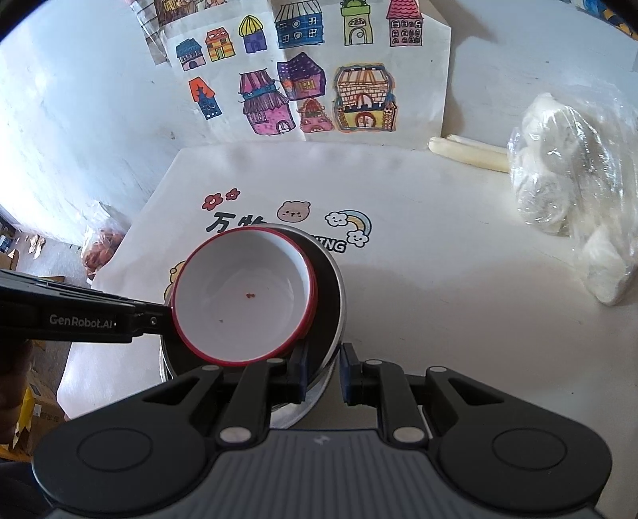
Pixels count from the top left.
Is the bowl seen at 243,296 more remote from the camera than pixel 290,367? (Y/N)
Y

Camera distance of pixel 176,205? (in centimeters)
Roughly 39.3 centimeters from the viewpoint.

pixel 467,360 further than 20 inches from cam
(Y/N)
N

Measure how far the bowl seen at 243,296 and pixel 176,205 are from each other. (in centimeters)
About 30.1 centimeters apart.

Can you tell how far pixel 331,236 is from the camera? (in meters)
0.309 meters.

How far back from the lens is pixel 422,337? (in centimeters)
It's roughly 23.9 centimeters from the lens.

